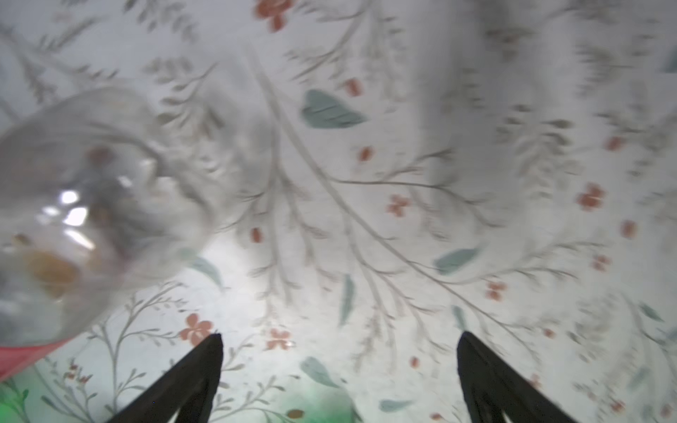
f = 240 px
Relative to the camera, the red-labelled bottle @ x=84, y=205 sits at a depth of 11 cm.
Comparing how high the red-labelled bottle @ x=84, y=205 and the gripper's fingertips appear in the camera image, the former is higher.
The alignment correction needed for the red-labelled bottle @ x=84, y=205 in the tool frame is 12 cm left and 4 cm up.
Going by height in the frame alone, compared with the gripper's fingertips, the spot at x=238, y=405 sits lower.
